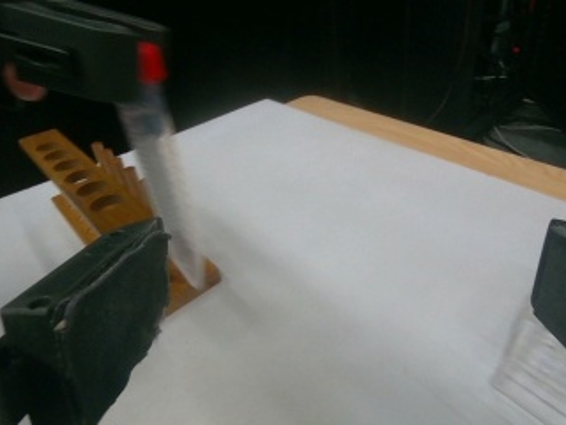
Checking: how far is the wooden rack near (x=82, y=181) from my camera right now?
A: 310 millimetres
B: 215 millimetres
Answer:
A
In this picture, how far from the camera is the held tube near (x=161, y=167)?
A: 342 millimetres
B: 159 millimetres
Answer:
B
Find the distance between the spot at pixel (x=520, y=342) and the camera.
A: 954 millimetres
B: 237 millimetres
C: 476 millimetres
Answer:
B
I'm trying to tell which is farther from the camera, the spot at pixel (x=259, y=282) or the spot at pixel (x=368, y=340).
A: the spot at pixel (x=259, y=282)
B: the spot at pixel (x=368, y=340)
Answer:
A
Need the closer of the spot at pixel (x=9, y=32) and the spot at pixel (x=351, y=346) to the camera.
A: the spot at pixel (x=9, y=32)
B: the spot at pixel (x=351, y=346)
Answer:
A
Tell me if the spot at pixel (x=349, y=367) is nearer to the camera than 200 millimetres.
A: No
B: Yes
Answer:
A
